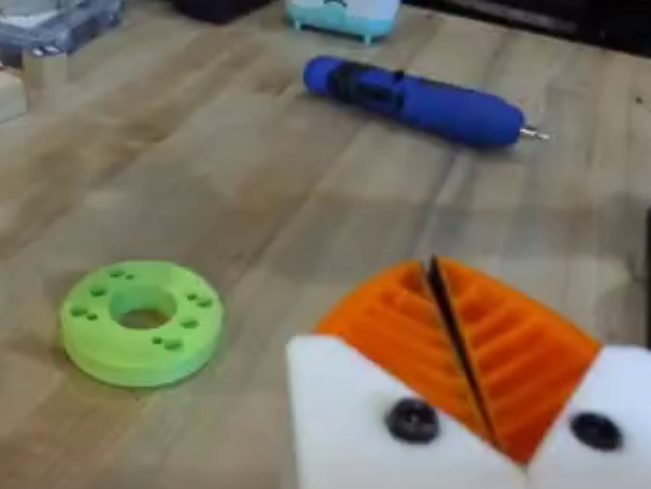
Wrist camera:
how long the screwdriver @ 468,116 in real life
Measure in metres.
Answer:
It measures roughly 0.232m.
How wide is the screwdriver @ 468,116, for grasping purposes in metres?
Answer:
I'd estimate 0.044m.
